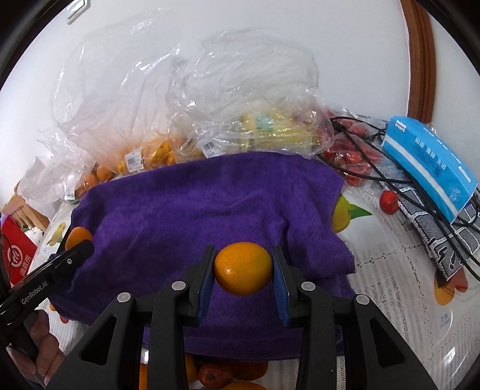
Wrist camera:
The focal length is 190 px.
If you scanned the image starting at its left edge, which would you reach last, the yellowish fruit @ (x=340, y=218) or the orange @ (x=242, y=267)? the yellowish fruit
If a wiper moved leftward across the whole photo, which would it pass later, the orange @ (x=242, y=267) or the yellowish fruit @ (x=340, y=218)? the orange
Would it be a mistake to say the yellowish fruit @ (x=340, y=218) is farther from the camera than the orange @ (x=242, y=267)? no
